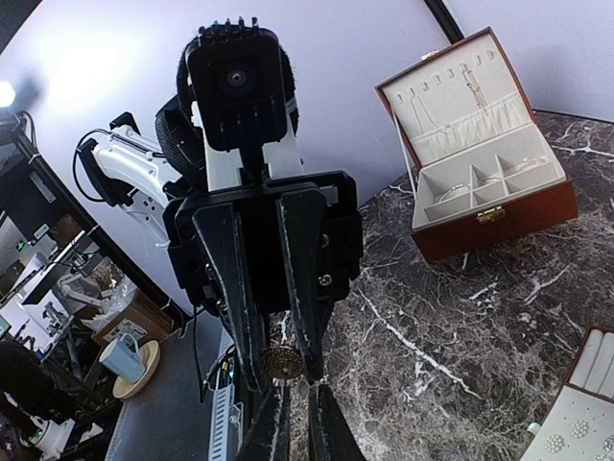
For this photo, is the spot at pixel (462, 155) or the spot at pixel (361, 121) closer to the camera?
The spot at pixel (462, 155) is nearer.

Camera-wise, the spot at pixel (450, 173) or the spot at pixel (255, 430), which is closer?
The spot at pixel (255, 430) is nearer the lens.

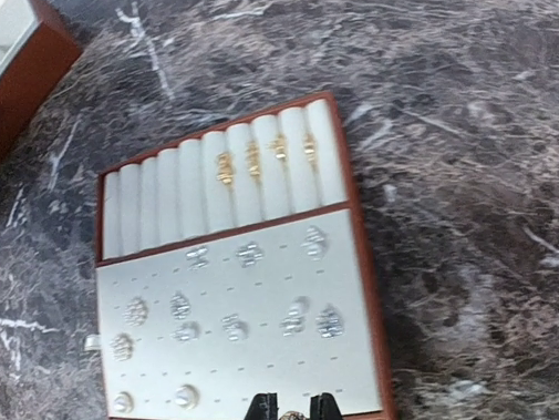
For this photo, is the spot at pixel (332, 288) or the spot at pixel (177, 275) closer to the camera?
The spot at pixel (332, 288) is nearer.

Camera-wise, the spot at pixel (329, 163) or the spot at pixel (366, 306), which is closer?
The spot at pixel (366, 306) is nearer the lens.

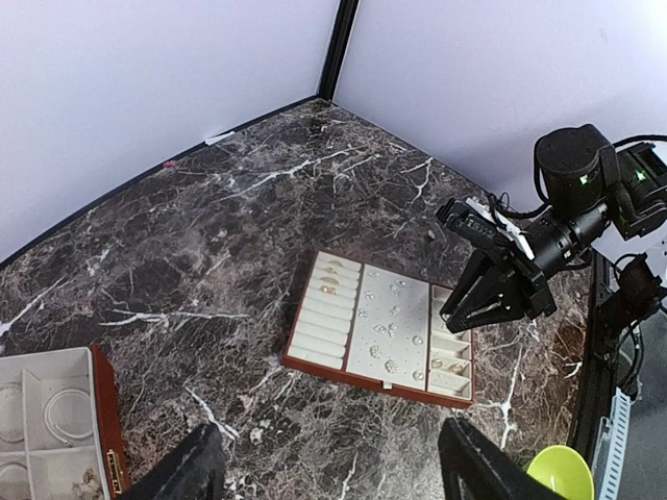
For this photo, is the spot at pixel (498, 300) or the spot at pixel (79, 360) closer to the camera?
The spot at pixel (79, 360) is nearer.

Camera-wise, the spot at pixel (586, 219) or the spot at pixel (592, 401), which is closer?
The spot at pixel (586, 219) is nearer the lens.

